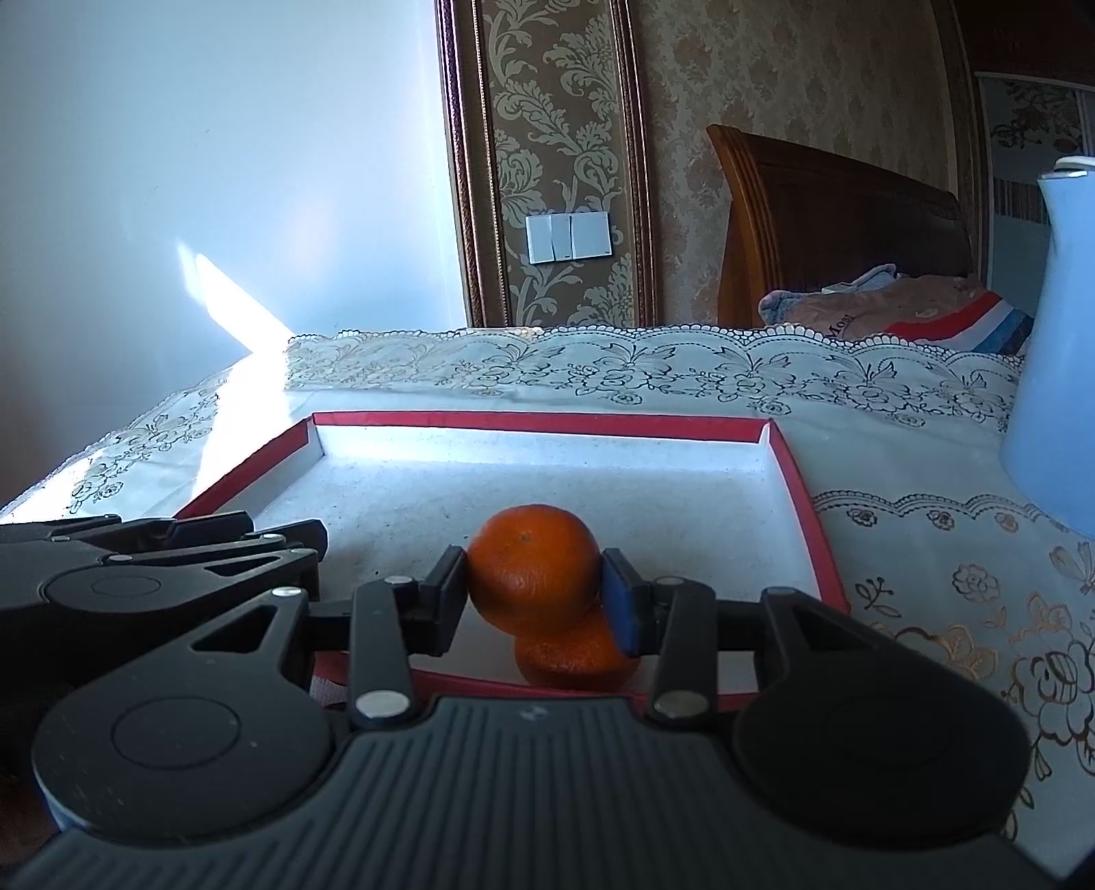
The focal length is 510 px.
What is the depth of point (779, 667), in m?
0.063
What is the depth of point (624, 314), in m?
1.013
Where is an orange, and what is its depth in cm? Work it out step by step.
Position in the image: (534, 561)
Edge pixels: (468, 571), (599, 568)
Span in the image = √((599 - 468)² + (571 - 568)²) = 131 px
Real span ≈ 3.4 cm
Depth = focal length × real span / span in the image = 510 × 3.4 / 131 = 13.2 cm
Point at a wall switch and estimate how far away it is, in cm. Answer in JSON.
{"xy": [590, 239], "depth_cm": 91.8}
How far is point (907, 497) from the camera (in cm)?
24.1
